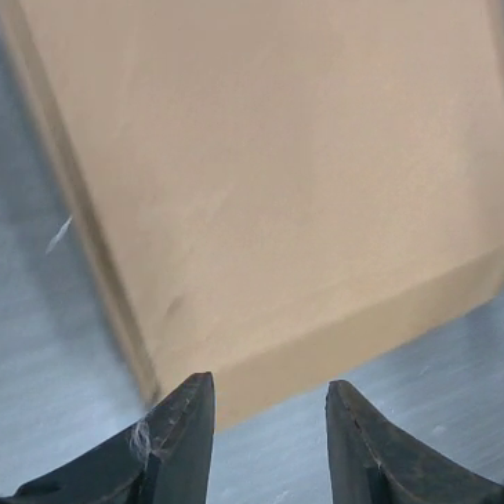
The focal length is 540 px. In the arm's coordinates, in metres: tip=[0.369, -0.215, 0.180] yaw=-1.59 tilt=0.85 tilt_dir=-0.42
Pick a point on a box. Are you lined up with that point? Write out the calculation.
Box: at (292, 165)
Where the gripper would land, going straight down: (168, 330)
Offset right in the picture: about 0.060 m
Offset up in the picture: about 0.079 m
Picture right, in the arm's axes = (cos(yaw), sin(yaw)) = (cos(-1.59), sin(-1.59)) = (-0.019, -1.000)
Picture up, in the arm's axes = (-sin(yaw), cos(yaw)) = (1.000, -0.019)
Move = offset right * picture right + offset up * picture up = 0.060 * (-0.019, -1.000) + 0.079 * (1.000, -0.019) = (0.078, -0.062) m
Target = tip + move = (0.369, -0.215) + (0.078, -0.062) = (0.447, -0.277) m
Length of the move = sqrt(0.078^2 + (-0.062)^2) = 0.100 m
Lined up (within 0.02 m)? 0.100 >= 0.02, so no
